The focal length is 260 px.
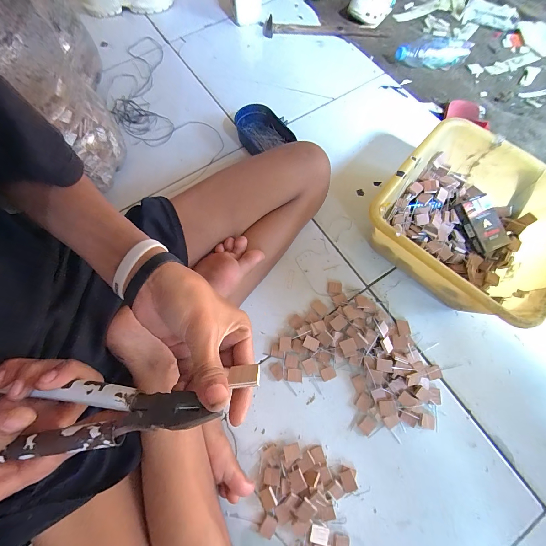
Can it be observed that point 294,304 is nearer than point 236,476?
No

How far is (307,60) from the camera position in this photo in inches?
26.64

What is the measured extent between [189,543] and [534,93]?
53.61 inches

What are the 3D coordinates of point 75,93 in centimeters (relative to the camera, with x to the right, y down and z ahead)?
(-30.4, -27.5, 40.5)

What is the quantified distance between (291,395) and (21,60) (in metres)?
0.569

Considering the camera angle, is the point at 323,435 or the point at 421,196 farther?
the point at 421,196

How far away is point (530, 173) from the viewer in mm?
425

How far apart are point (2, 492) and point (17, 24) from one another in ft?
1.542

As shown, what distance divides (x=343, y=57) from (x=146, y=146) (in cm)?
54.7

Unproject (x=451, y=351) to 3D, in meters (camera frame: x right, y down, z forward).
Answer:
(0.300, 0.133, 0.443)

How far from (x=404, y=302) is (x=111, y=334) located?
453 millimetres

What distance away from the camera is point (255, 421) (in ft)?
1.355

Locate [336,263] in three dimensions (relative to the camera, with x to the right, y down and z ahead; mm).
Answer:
(118, -18, 490)

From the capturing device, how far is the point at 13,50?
305 mm

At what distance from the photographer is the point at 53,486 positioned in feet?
0.923

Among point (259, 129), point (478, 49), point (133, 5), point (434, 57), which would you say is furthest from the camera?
point (478, 49)

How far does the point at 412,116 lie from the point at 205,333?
72.0 cm

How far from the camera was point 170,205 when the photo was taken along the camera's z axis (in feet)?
1.320

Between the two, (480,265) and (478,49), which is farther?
(478,49)

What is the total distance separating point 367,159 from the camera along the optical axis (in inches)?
22.47

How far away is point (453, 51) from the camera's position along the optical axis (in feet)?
2.592

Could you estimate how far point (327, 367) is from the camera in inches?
17.00

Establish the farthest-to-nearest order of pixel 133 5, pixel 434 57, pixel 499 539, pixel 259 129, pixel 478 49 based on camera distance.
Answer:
pixel 478 49 → pixel 434 57 → pixel 133 5 → pixel 259 129 → pixel 499 539
